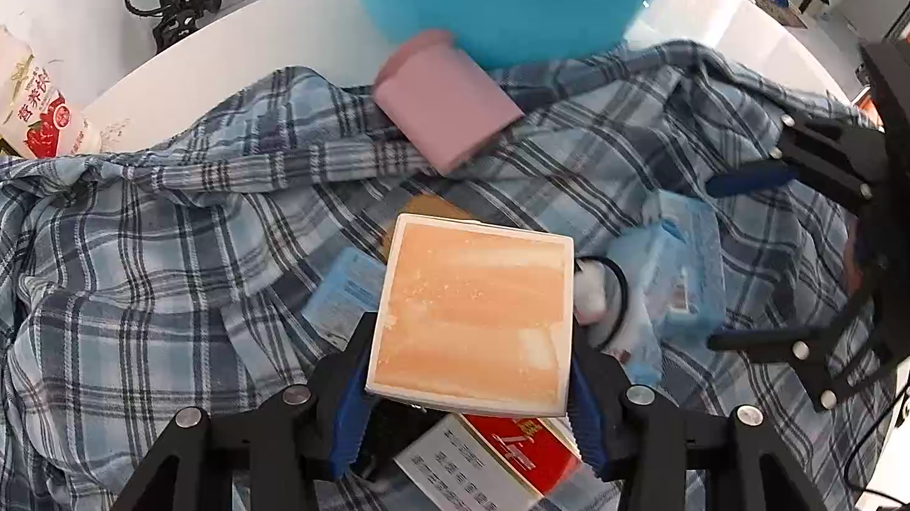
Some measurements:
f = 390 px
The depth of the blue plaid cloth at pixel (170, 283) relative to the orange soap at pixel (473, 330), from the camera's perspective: farther.
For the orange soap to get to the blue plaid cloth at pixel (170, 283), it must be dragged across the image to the left.
